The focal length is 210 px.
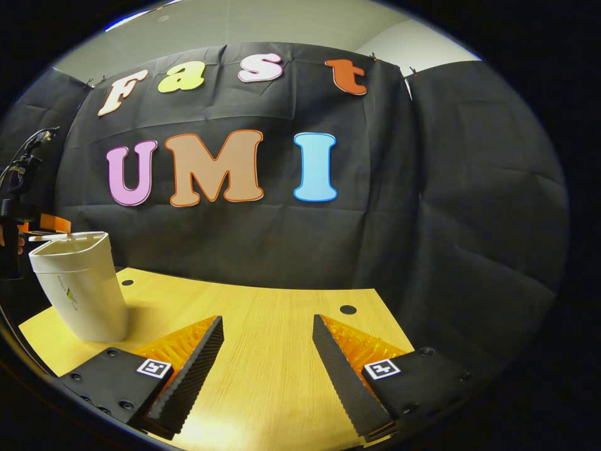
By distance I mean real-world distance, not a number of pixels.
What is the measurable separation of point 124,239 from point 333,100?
43.67 inches

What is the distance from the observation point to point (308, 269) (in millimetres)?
809

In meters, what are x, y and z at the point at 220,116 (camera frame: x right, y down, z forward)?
(-0.278, -0.486, 0.650)

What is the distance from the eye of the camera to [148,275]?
2.254 ft

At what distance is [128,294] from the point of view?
494 mm

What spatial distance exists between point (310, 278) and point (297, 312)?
258 millimetres

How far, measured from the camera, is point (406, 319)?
0.823 meters

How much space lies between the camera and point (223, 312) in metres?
0.527

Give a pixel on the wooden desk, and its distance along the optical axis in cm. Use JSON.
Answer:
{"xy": [259, 338], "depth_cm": 42.4}

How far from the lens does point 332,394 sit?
0.821 ft

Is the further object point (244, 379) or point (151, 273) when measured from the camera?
point (151, 273)

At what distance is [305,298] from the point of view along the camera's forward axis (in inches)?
26.55

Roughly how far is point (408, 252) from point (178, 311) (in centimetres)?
94.8

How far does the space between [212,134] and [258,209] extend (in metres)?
0.376

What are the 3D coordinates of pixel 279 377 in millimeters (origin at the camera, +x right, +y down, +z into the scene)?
(-24, 331, 295)

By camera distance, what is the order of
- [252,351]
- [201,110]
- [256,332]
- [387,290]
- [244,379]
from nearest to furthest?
[244,379] → [252,351] → [256,332] → [201,110] → [387,290]

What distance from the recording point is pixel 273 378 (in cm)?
28.9

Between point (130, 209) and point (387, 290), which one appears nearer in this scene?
point (130, 209)
